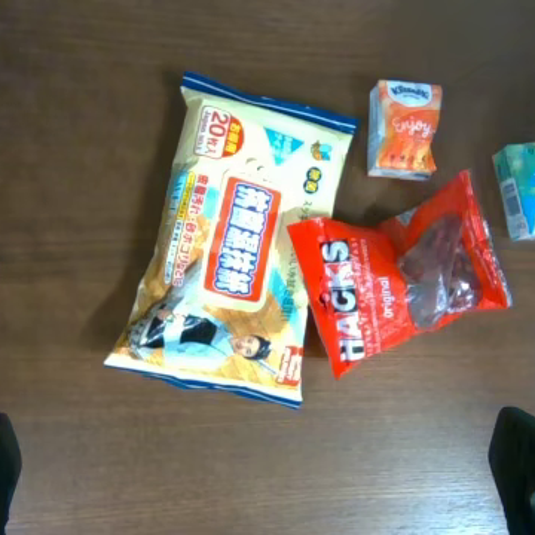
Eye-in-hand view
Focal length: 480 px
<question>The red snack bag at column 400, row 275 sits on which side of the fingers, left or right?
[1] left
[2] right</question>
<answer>[2] right</answer>
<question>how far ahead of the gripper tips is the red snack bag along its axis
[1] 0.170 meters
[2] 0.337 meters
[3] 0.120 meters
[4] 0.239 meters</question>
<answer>[4] 0.239 meters</answer>
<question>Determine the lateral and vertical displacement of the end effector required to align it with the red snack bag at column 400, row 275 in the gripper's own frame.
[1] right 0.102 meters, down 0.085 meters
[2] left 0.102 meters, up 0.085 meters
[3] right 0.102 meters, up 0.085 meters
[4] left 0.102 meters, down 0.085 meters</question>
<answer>[1] right 0.102 meters, down 0.085 meters</answer>
